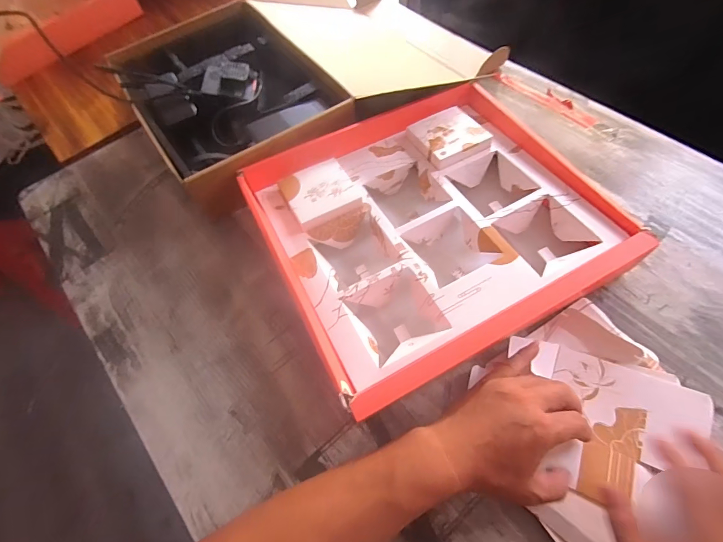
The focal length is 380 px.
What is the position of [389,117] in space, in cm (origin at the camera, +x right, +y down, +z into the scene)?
(4.1, -22.2, 54.2)

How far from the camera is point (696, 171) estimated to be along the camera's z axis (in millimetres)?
535

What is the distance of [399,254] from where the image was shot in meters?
0.444

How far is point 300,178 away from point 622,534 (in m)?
0.481

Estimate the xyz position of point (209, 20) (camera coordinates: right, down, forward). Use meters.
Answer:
(-0.276, -0.456, 0.683)

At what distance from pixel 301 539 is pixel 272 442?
0.383ft

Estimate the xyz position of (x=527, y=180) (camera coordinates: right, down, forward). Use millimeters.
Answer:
(215, -118, 488)

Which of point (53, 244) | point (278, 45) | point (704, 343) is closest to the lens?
point (704, 343)

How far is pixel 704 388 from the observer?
0.387 m

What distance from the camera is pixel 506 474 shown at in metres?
0.304

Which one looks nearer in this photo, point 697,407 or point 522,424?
point 522,424

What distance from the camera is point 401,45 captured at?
2.344ft

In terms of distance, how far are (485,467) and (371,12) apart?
908mm

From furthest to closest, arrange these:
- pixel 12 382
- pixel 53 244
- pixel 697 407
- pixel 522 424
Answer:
1. pixel 12 382
2. pixel 53 244
3. pixel 697 407
4. pixel 522 424

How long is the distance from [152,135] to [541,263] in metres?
0.554

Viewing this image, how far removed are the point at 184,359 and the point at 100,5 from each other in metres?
0.829

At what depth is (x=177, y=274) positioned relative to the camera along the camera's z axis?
0.499m

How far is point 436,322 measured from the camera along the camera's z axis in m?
0.411

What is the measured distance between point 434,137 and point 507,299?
0.253m

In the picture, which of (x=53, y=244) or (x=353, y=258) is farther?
(x=53, y=244)

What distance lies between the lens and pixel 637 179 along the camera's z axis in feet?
1.747

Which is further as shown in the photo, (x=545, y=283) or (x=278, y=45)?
(x=278, y=45)

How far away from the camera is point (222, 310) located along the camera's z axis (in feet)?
1.540
